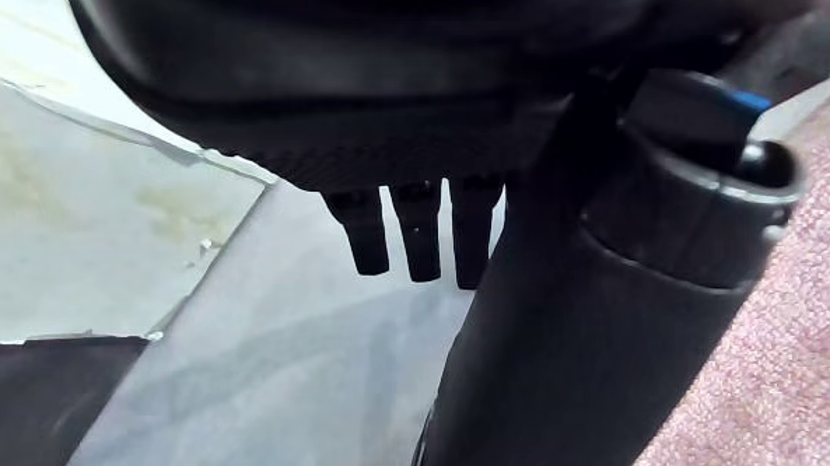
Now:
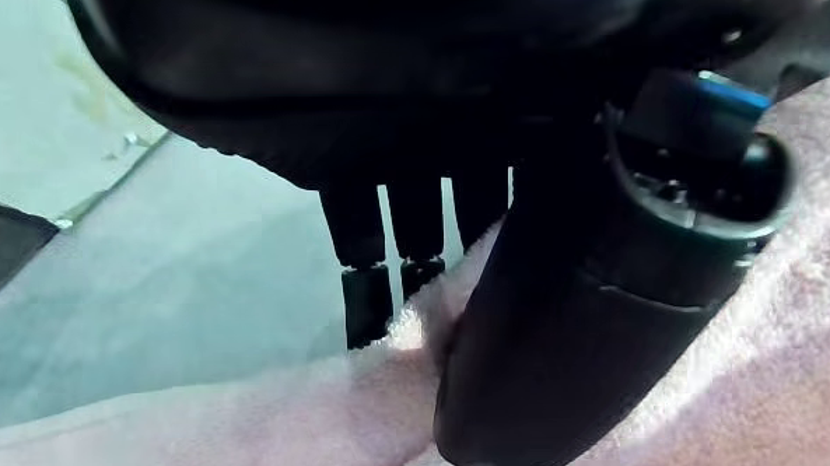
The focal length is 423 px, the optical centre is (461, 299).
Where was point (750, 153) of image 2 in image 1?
on the gripper
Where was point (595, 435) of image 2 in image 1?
on the gripper
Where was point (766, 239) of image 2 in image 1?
on the gripper
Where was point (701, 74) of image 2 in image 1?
on the gripper
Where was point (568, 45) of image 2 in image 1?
on the gripper
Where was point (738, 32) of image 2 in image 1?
on the gripper
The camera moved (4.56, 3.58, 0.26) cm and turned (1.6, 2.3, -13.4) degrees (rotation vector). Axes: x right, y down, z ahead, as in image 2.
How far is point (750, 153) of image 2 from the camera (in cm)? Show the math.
In image 1: it moves with the camera, so can't triangulate
Depth ≈ 4.9 cm
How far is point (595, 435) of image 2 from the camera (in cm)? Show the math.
In image 1: it moves with the camera, so can't triangulate
Depth ≈ 7.4 cm
